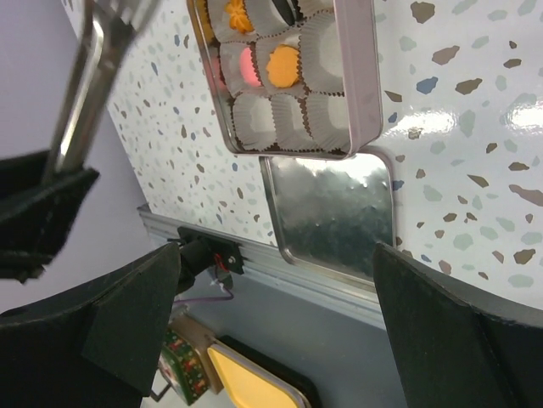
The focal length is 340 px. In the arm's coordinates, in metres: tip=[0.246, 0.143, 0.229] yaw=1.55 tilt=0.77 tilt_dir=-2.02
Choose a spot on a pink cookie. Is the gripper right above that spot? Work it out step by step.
Pink cookie: at (243, 59)
Where the gripper would land: (445, 123)
Error right in the image ≈ -0.231 m
Error up in the image ≈ 0.029 m
Image right, in the arm's axes = (cos(yaw), sin(yaw)) = (cos(1.55), sin(1.55)) = (0.021, 1.000)
Image up, in the arm's axes = (-sin(yaw), cos(yaw)) = (-1.000, 0.021)
Move = error right × image right + error up × image up = -0.231 × (0.021, 1.000) + 0.029 × (-1.000, 0.021) = (-0.034, -0.230) m
Target = tip + move = (0.246, 0.143) + (-0.034, -0.230) = (0.212, -0.087) m
Distance to move = √((-0.034)² + (-0.230)²) = 0.232 m
Lined up (within 0.02 m)? 0.232 ≥ 0.02, so no
